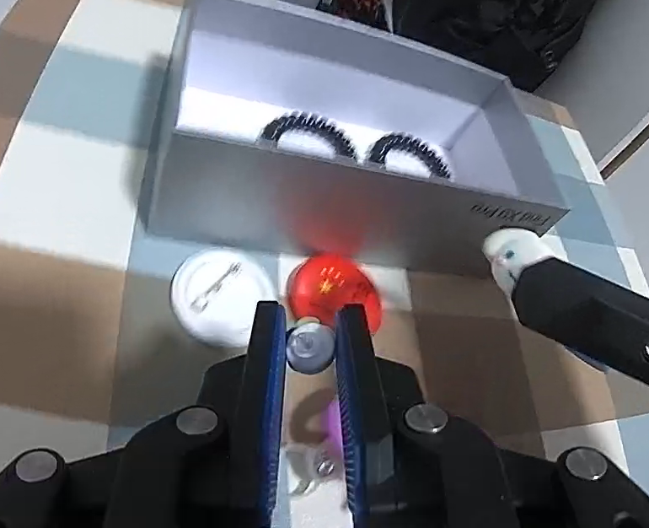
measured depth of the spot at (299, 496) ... 17.4 cm.
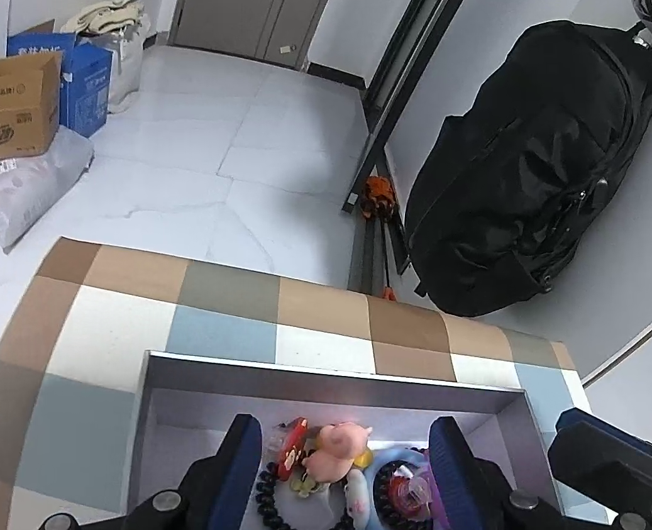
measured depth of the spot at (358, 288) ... 91.2 cm.
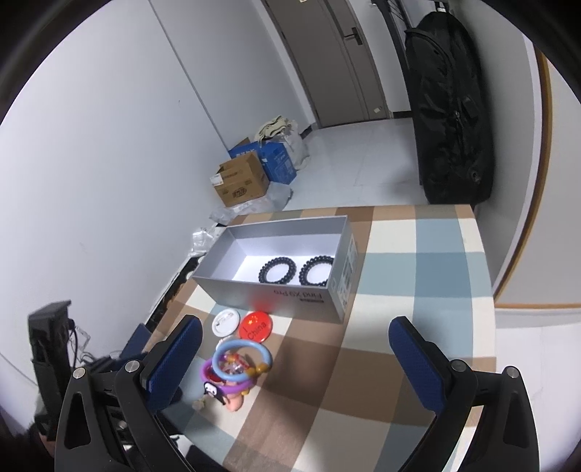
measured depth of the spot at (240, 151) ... 129.4 cm.
